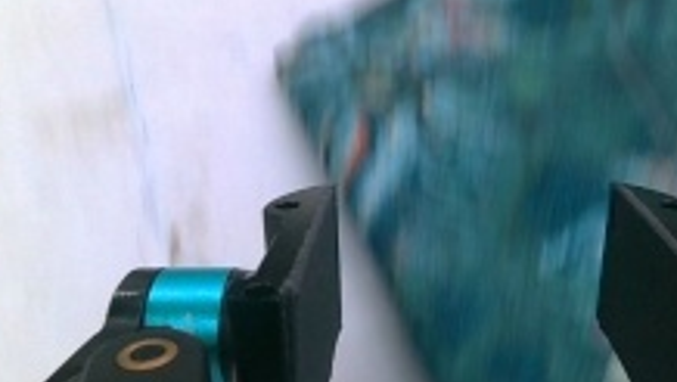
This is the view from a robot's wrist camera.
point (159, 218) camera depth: 7.3 in.
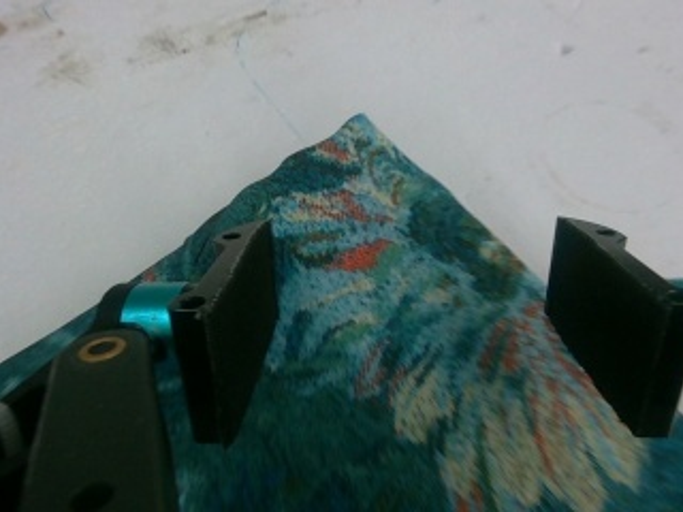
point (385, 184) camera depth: 5.5 in.
